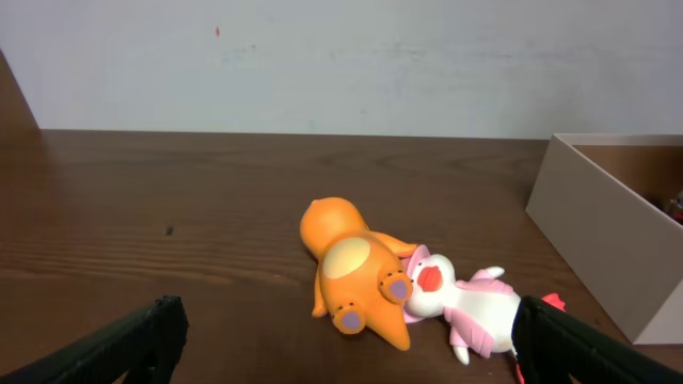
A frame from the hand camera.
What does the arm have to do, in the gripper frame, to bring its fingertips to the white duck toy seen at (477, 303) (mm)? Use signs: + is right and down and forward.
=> [+99, +115, +123]
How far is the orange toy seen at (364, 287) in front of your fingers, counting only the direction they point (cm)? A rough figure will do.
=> 12
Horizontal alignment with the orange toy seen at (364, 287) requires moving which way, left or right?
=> right
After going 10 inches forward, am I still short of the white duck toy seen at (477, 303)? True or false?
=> false
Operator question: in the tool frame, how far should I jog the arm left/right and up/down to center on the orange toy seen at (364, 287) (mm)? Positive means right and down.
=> [+14, +96]
